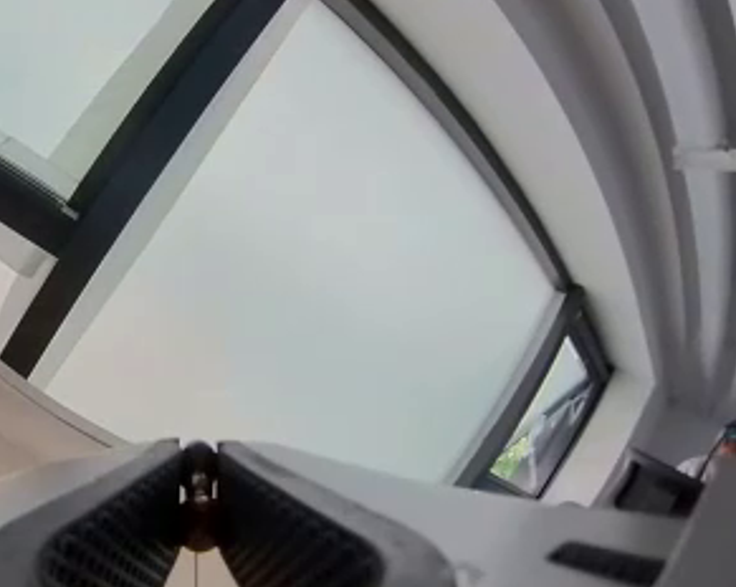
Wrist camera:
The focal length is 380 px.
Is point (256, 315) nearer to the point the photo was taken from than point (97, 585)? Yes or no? no
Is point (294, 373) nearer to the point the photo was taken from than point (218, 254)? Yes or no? no
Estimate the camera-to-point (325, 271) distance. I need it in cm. 102.6 cm
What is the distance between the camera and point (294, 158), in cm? 90.1 cm
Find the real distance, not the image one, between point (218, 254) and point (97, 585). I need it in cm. 85.1 cm
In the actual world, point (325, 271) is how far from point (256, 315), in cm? 21.6 cm
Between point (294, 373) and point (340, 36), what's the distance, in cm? 91.4 cm
